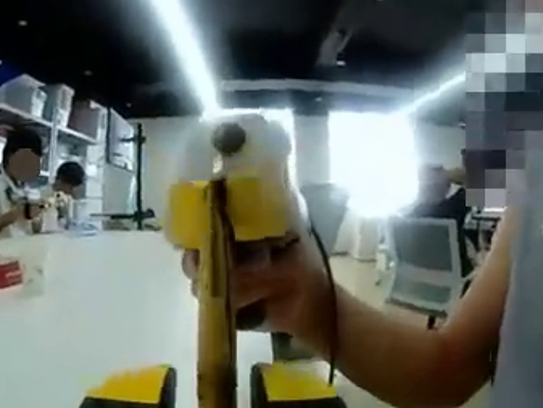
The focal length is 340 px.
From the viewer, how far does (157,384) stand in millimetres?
89

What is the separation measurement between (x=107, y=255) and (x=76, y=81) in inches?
156.31

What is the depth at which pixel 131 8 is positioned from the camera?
267.3cm

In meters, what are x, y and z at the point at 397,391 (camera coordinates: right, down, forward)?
(0.130, 0.181, 0.284)

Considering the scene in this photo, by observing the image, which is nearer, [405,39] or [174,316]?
[174,316]

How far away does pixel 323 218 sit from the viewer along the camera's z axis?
1.163m

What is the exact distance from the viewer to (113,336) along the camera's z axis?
399mm

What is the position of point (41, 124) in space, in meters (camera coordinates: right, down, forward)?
(-2.387, -0.857, 2.919)

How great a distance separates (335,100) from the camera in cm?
477.4

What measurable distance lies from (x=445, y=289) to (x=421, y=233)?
0.330 meters

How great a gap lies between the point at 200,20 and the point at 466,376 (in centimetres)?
354.1

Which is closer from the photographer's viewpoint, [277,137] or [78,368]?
[277,137]

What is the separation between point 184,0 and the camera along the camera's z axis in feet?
8.817

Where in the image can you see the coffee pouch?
(216, 368)

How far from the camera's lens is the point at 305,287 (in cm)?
25.6

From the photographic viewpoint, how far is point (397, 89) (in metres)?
4.389

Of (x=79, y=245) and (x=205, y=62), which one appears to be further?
(x=205, y=62)

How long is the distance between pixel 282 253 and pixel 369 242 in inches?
182.43
